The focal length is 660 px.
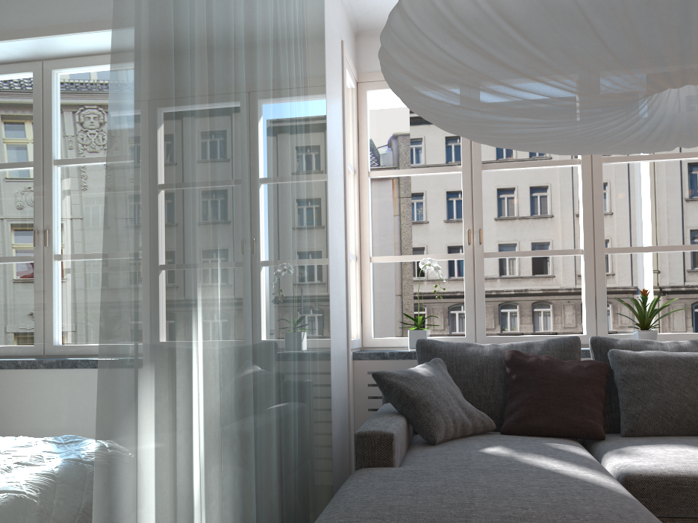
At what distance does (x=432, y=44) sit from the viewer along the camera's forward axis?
144 centimetres

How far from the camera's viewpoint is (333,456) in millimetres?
3069

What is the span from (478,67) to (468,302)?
104 inches

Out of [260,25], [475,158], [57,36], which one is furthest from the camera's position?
[475,158]

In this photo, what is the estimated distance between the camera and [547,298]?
5639 centimetres

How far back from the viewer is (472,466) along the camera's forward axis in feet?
7.57

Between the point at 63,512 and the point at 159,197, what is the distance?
656 mm

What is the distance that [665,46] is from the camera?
1276mm

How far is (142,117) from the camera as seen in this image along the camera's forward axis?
1.34 meters

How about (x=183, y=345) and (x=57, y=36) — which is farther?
(x=183, y=345)

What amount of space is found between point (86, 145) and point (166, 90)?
1.23 feet

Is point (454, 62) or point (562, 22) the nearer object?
point (562, 22)

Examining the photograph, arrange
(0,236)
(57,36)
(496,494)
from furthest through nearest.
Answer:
(496,494)
(57,36)
(0,236)

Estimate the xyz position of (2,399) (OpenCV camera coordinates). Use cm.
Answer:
(-47, 19, 88)

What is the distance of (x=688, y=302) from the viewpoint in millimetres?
48611

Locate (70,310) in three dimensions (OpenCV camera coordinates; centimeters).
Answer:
(-45, 8, 105)

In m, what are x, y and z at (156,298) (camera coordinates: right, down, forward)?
(-0.40, 0.08, 1.35)

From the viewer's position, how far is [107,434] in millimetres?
1137

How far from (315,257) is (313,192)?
284 mm

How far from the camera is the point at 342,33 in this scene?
3761 millimetres

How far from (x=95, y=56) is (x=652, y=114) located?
1.34 meters

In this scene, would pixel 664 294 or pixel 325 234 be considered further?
pixel 664 294

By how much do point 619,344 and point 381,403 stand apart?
129cm
